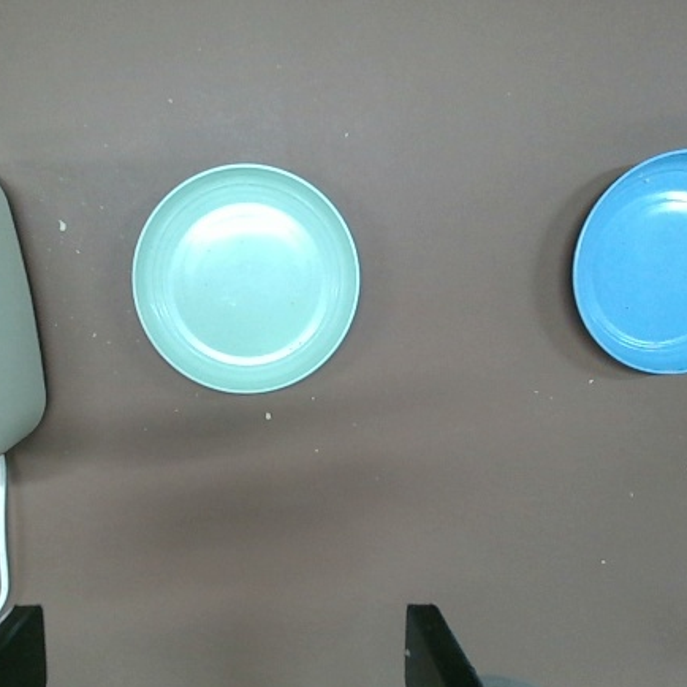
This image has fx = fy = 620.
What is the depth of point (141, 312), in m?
0.539
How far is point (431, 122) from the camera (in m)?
0.536
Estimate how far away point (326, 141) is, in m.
0.536
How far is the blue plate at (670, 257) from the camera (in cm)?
55.5
